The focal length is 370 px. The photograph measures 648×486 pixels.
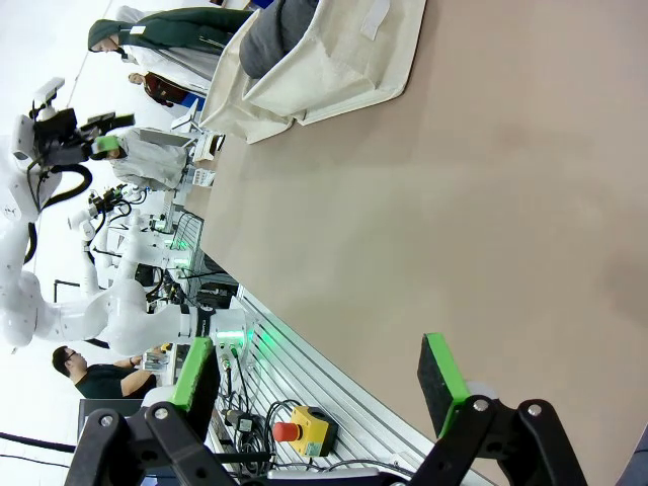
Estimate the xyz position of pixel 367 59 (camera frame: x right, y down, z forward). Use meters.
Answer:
(0.046, -0.212, 0.368)

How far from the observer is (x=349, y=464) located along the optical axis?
55.1 centimetres

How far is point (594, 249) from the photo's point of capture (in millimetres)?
195

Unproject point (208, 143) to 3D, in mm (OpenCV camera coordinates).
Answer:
(-768, -701, 2258)

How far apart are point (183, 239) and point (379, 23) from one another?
7.618ft

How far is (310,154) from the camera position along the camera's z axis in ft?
1.87

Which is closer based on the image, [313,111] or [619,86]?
[619,86]

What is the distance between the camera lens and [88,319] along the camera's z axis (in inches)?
29.92

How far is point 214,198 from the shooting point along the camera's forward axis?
1.08 metres

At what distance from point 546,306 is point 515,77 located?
0.636 ft

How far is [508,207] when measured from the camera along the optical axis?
0.26m

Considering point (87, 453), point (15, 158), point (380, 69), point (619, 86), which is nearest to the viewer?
point (87, 453)

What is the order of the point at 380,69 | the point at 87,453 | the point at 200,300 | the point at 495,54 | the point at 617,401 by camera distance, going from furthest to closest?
the point at 200,300 > the point at 380,69 > the point at 495,54 > the point at 617,401 > the point at 87,453

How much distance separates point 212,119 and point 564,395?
76.5 cm

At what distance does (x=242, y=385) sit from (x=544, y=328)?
0.92 metres

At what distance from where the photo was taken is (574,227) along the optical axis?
0.688 ft

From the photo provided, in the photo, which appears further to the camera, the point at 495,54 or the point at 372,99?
the point at 372,99

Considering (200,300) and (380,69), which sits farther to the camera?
(200,300)

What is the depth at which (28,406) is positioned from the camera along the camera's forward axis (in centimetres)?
280.3

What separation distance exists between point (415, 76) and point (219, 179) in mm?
818

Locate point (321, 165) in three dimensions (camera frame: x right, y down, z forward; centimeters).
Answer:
(-0.5, -12.5, 53.1)

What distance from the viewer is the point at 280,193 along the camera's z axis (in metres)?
0.64

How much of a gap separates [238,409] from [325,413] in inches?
16.80
